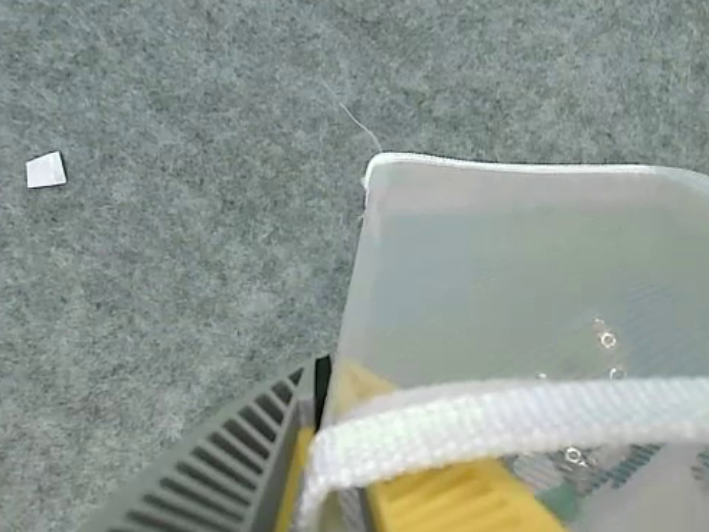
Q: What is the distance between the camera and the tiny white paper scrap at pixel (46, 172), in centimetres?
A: Approx. 26.2 centimetres.
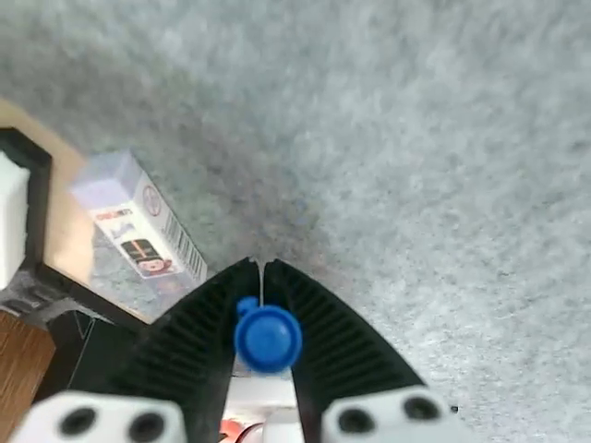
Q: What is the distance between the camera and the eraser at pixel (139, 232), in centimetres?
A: Approx. 13.2 centimetres.
